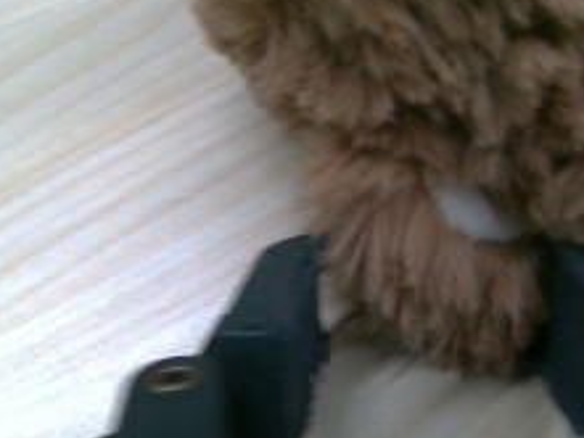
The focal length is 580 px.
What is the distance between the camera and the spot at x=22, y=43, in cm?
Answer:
roughly 17.2 cm
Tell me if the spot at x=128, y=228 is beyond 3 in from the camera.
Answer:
yes
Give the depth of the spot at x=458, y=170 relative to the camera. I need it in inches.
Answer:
roughly 3.2 in
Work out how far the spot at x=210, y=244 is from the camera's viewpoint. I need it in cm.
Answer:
roughly 12.7 cm
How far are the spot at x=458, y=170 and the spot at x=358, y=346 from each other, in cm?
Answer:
roughly 3.7 cm
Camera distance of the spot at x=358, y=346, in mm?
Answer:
roughly 99 mm
